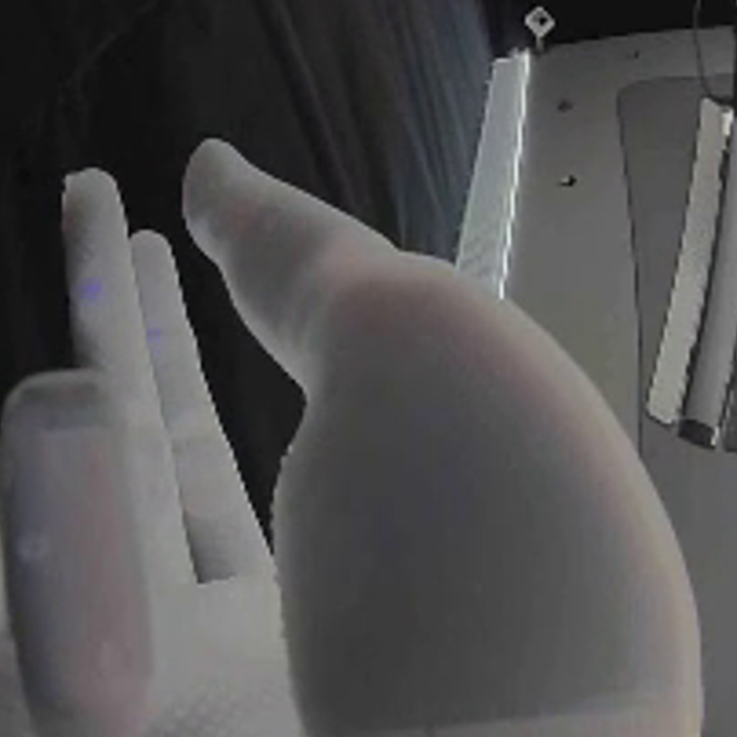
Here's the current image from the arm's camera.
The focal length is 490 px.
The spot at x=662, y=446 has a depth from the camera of 1.35 metres.
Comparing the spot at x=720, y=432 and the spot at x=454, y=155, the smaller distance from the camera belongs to the spot at x=720, y=432.
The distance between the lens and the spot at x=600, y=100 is 2.29 metres.
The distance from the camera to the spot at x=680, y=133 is 1.94 metres.
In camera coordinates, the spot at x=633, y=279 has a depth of 1.70 metres.
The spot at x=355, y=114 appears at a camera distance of 1.28 metres.
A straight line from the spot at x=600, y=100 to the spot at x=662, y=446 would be 1.63 metres long.
